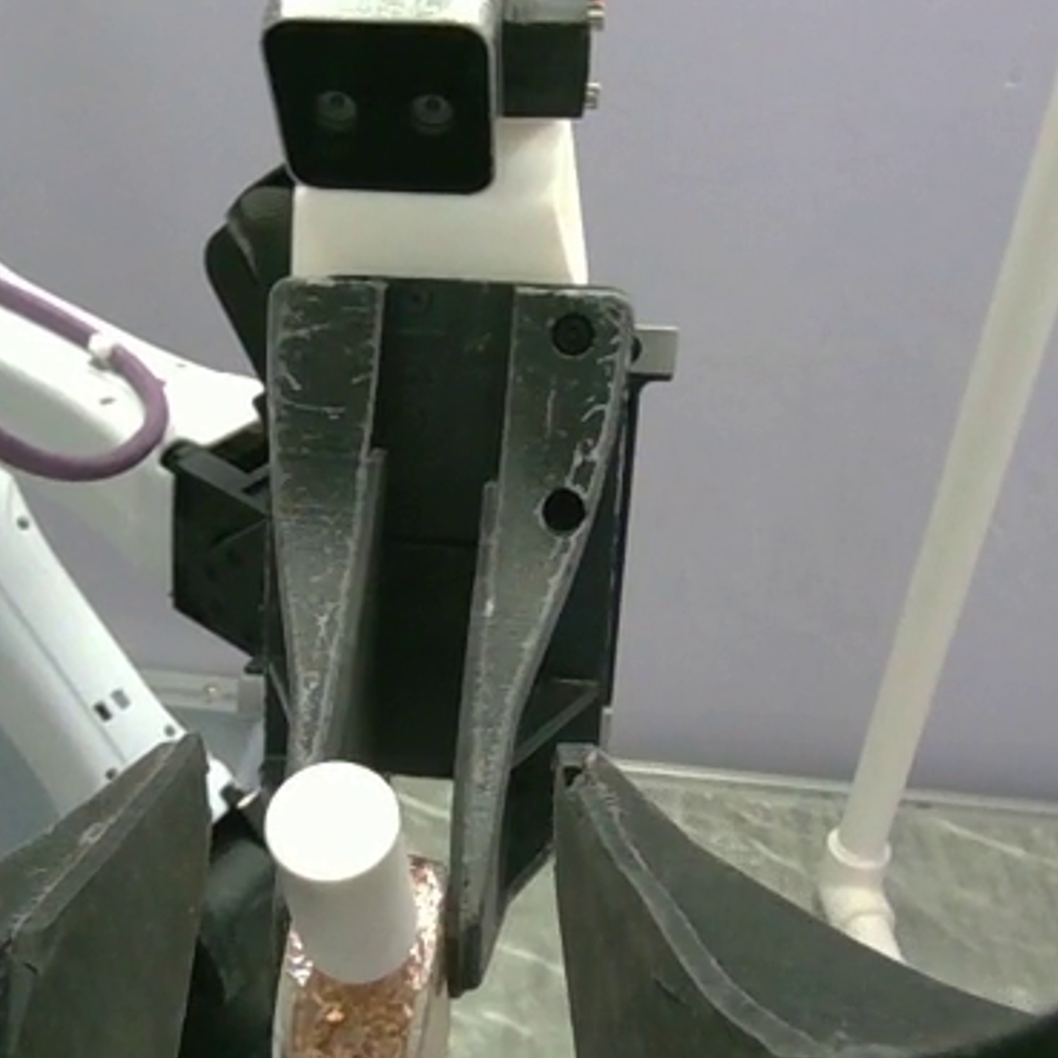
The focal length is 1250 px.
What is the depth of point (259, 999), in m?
0.568
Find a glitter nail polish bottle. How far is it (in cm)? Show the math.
Location: (359, 1022)
Edges: (284, 959), (438, 953)
Size in the image = √((438 - 284)² + (959 - 953)²) = 154 px
True size ≈ 2.0 cm
Depth = focal length × true size / size in the image = 1250 × 2.0 / 154 = 16.2 cm
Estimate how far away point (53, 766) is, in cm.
53.4
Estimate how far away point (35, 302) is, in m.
0.430
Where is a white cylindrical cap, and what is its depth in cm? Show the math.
Location: (342, 884)
Edges: (281, 882), (406, 863)
Size in the image = √((406 - 281)² + (882 - 863)²) = 126 px
True size ≈ 1.4 cm
Depth = focal length × true size / size in the image = 1250 × 1.4 / 126 = 13.9 cm
